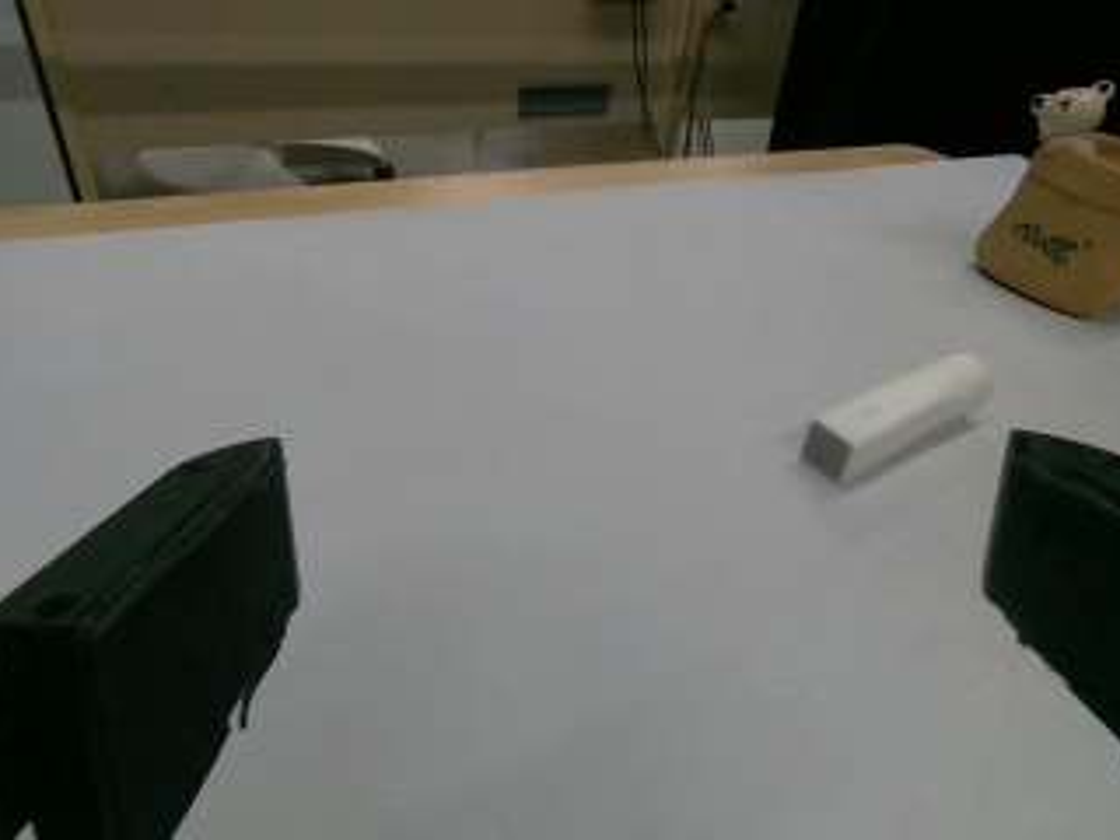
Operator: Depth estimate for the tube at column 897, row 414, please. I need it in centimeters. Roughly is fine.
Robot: 27 cm.
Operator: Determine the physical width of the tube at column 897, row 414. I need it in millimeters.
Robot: 26 mm.
